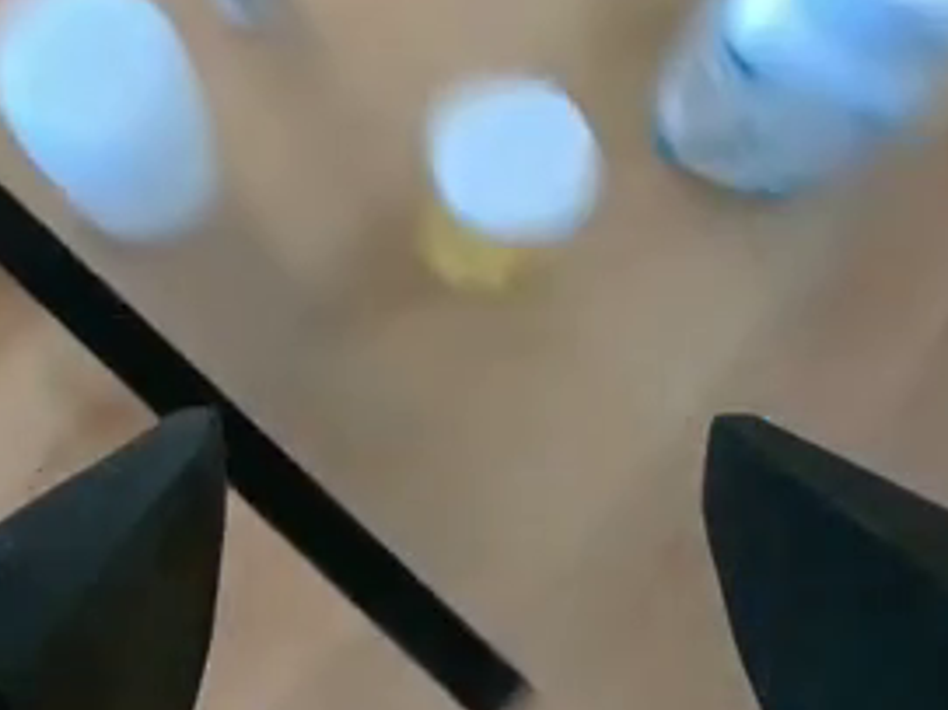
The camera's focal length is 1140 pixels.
Estimate depth: the white cap at [512, 141]. Measure in mm. No need to be exact.
Answer: 185
The white cap at [512, 141] — how wide is it in reality, in mm? No need to be exact.
Answer: 27
